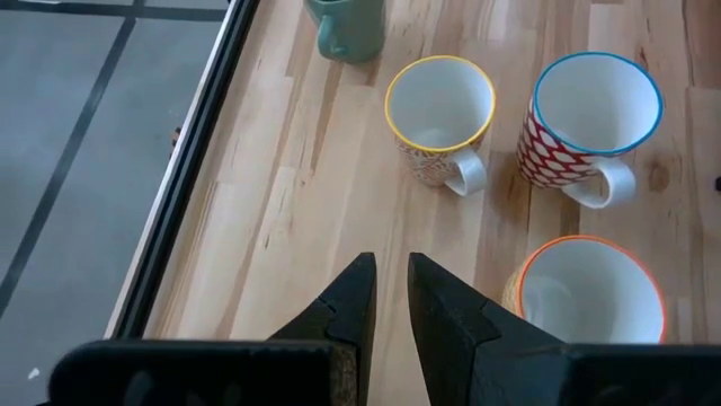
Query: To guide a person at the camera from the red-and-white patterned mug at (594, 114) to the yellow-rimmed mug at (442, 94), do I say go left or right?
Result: left
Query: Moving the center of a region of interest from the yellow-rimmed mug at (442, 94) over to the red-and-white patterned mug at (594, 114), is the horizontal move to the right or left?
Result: right
